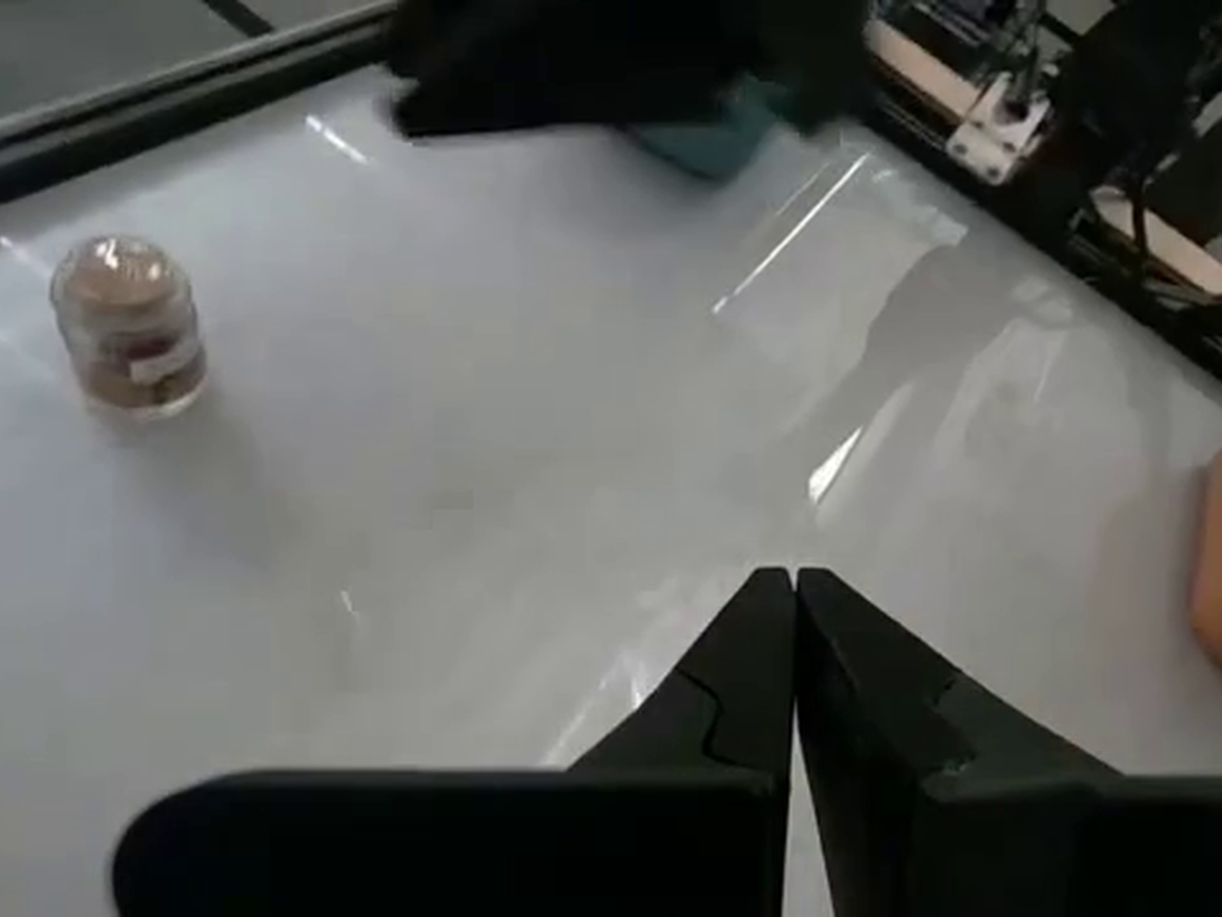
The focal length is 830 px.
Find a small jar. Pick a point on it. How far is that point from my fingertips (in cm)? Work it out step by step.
Where the fingertips would meet: at (799, 610), depth ≈ 11.0 cm
Small jar: at (120, 291), depth ≈ 26.4 cm
Forward = object depth − fingertip depth = 26.4 − 11.0 = 15.4 cm
Right of the fingertips ≈ -20.5 cm
Down from the fingertips ≈ -7.5 cm
Straight-line distance = √(forward² + right² + down²) = √(15.4² + (-20.5)² + (-7.5)²) = 26.7 cm
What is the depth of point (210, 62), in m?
0.393
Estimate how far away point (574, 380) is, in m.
0.387
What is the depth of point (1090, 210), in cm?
61.7
